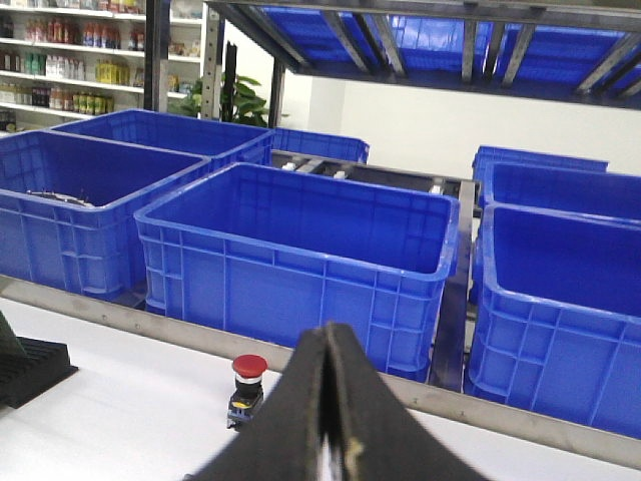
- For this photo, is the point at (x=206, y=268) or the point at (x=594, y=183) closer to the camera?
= point at (x=206, y=268)
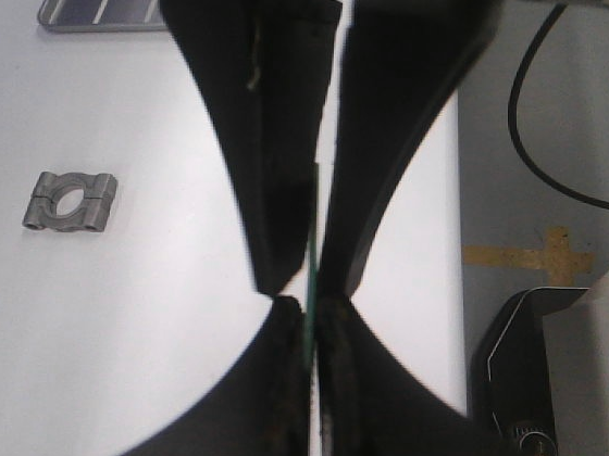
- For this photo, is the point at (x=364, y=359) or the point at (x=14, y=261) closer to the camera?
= point at (x=364, y=359)
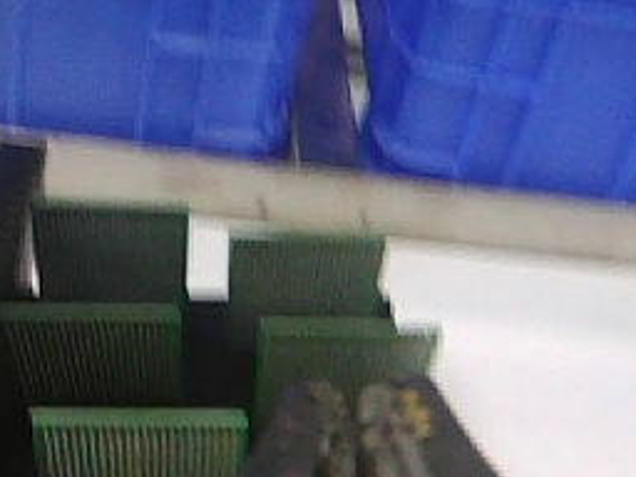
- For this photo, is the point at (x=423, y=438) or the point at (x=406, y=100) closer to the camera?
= point at (x=423, y=438)
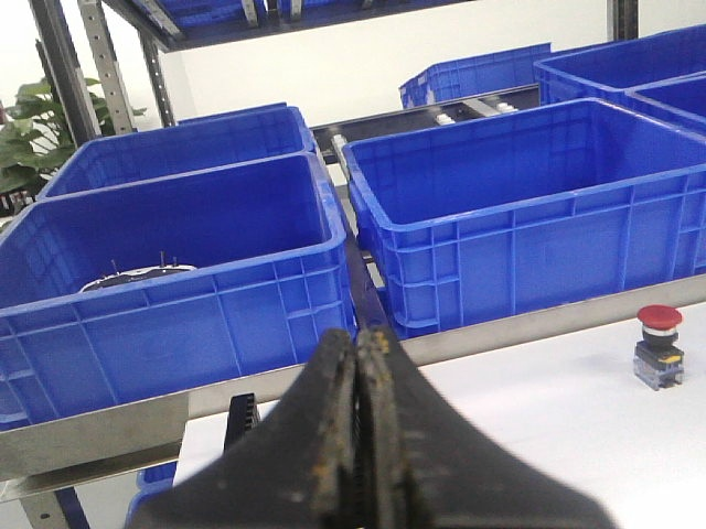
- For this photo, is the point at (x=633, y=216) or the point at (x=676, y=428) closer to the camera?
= point at (x=676, y=428)
